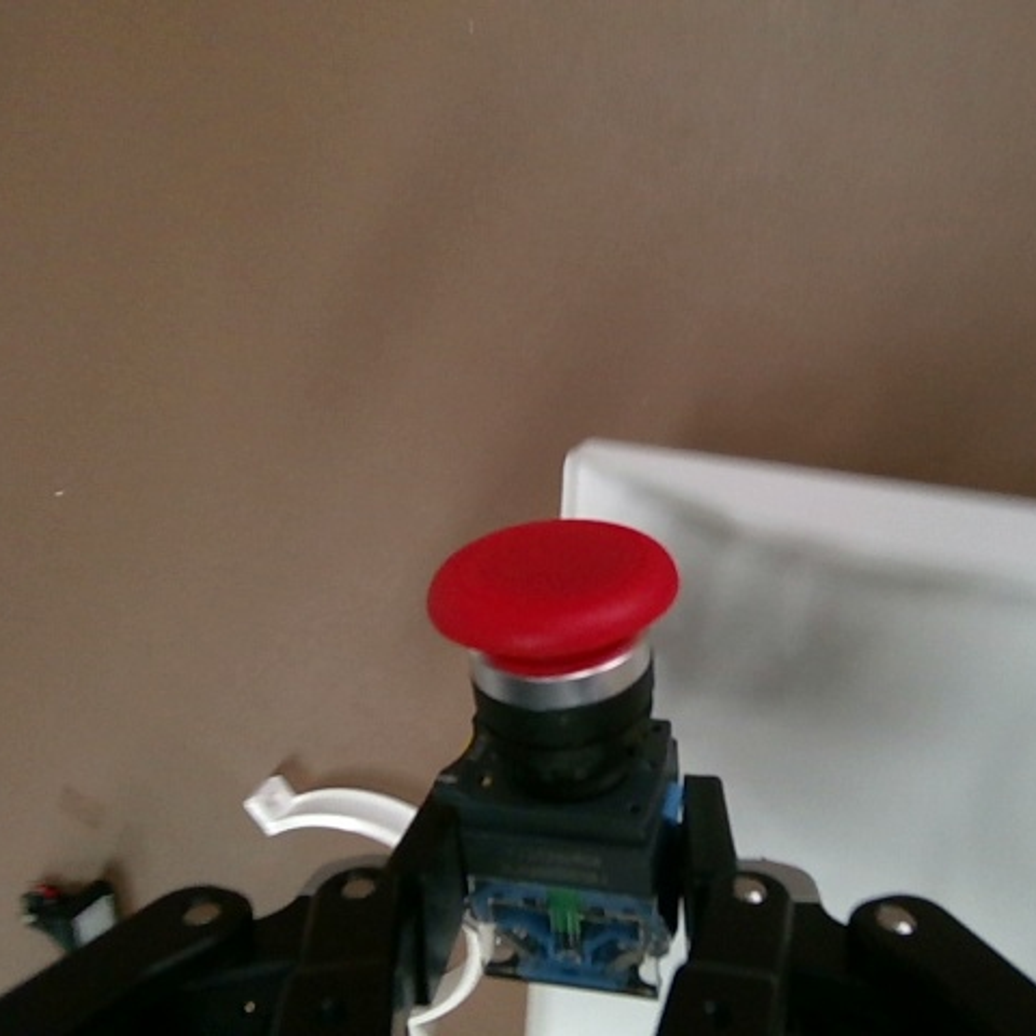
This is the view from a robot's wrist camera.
Prompt: gripper aperture needed for the red-capped button at 553,598? Use meters.
Response: Around 0.037 metres, I'd say.

Prompt: At what distance from the camera does the red-capped button at 553,598 appear? Use meters.
Response: Its depth is about 0.123 metres.

